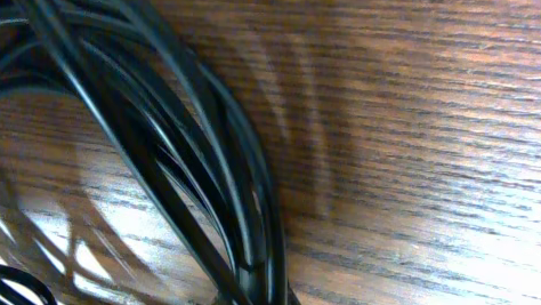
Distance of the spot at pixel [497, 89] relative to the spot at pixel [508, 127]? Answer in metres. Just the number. 0.007
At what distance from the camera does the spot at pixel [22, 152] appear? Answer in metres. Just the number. 0.103
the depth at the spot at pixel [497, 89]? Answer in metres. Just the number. 0.068
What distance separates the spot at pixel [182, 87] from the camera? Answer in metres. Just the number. 0.082
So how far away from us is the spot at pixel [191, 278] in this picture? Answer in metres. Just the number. 0.101
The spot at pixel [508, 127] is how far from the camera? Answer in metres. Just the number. 0.069
